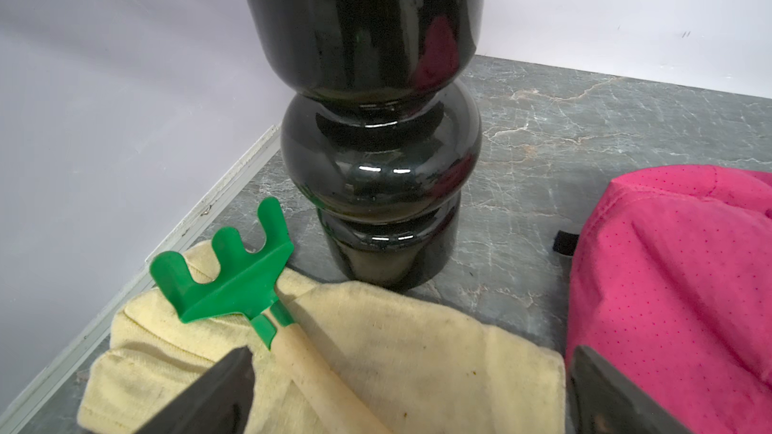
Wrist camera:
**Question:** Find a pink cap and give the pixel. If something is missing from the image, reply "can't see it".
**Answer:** (714, 297)

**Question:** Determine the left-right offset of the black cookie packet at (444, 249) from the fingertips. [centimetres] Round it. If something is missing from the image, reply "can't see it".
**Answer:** can't see it

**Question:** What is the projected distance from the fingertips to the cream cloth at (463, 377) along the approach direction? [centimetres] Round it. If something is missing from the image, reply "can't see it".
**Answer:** 4

